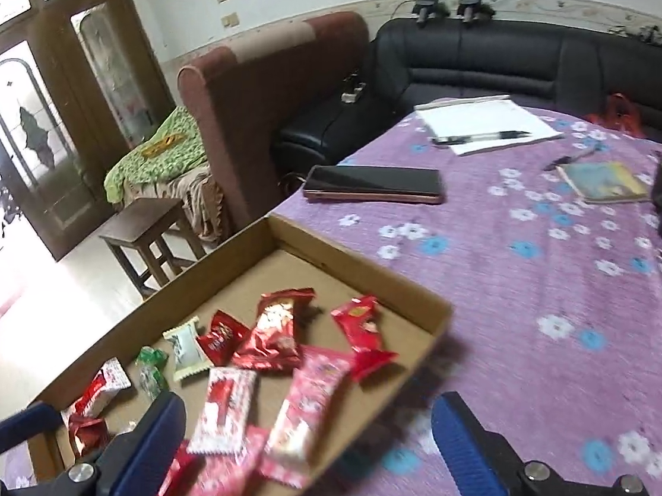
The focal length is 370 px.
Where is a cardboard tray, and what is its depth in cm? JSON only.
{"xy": [276, 254], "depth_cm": 35.8}
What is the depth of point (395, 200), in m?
0.38
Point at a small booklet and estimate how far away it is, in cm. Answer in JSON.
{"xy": [596, 181], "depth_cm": 32.1}
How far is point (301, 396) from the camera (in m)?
0.22
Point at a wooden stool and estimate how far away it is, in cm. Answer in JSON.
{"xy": [141, 224], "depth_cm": 123.9}
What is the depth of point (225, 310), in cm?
31.9
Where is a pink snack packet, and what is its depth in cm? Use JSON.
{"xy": [293, 436], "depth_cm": 20.7}
